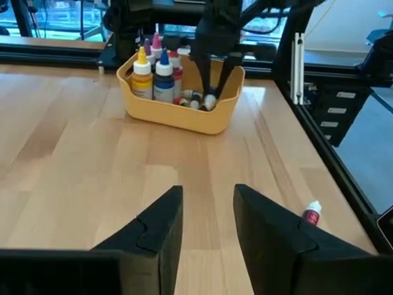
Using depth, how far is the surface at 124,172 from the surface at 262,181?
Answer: Best guess: 20.0 cm.
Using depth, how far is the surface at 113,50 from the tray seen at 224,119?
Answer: Best guess: 35.2 cm.
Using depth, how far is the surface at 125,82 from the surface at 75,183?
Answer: Best guess: 17.7 cm.
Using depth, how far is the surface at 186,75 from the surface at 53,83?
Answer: Best guess: 27.6 cm.
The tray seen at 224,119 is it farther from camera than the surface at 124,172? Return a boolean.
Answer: True
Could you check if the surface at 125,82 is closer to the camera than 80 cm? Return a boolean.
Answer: True
